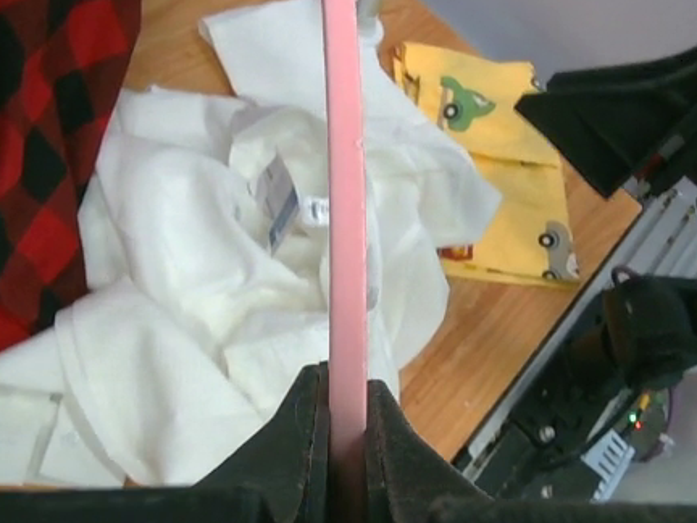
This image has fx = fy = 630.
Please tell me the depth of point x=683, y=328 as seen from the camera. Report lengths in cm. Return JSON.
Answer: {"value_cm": 48}
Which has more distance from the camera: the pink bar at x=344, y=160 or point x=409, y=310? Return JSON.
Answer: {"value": "point x=409, y=310"}
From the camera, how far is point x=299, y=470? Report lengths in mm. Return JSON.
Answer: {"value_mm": 85}
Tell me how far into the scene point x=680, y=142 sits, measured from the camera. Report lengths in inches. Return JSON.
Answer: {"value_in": 14}
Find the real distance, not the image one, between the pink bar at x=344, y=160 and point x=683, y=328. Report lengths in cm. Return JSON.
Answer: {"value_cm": 44}
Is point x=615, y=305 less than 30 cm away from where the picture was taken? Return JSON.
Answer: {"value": false}
